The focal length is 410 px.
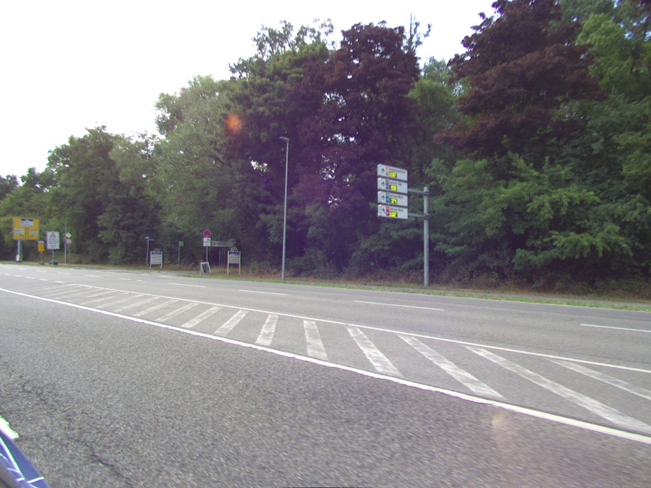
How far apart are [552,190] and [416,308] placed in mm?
8693

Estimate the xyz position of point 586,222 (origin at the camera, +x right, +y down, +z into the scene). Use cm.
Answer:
(964, -77, 1498)

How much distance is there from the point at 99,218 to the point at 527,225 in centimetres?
5470

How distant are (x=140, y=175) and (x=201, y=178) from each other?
39.5 ft

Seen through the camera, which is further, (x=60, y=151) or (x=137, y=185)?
(x=60, y=151)

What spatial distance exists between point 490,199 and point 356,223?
1057 cm

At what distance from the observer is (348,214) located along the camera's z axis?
25398mm

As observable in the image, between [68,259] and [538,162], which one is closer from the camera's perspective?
[538,162]

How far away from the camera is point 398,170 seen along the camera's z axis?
17675 millimetres

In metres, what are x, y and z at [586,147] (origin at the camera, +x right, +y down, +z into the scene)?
(11.03, -3.96, 17.17)

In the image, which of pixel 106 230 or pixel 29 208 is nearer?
pixel 106 230

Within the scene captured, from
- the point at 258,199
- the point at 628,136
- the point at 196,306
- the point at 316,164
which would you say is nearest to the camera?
the point at 196,306

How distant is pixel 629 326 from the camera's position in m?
8.02

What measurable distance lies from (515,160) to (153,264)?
3562 centimetres

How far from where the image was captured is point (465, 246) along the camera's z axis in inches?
814

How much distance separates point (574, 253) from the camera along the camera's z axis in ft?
48.1

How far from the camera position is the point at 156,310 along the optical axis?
1092 cm

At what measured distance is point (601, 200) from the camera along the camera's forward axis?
1572cm

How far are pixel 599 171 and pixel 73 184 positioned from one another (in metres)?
54.8

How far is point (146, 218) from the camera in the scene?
1871 inches

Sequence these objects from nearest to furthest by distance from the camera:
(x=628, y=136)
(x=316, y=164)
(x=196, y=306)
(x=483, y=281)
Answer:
(x=196, y=306)
(x=628, y=136)
(x=483, y=281)
(x=316, y=164)

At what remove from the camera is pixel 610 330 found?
7715mm

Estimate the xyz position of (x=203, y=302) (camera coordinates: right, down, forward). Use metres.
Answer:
(-3.78, 1.76, 12.55)
